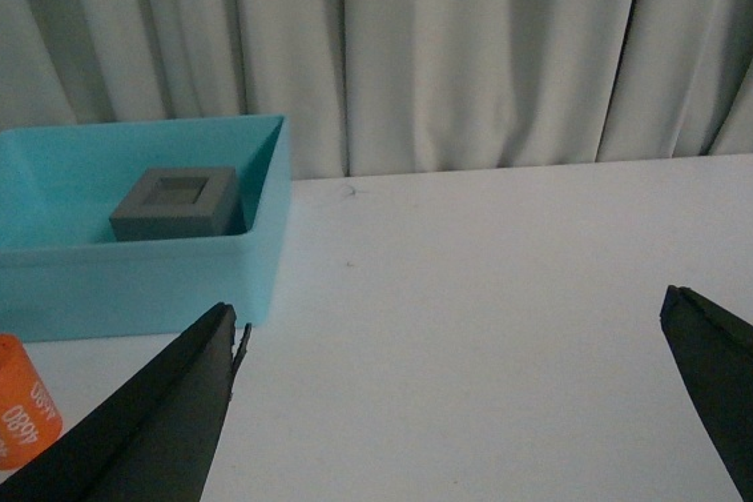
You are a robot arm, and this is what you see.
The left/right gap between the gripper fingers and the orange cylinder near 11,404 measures 24.5 centimetres left.
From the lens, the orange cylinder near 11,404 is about 33.2 centimetres away.
